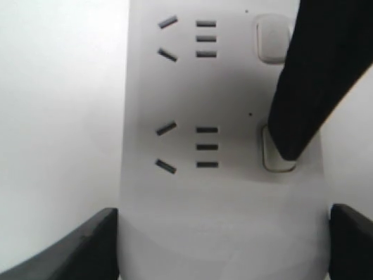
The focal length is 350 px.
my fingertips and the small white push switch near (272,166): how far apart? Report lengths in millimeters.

33 mm

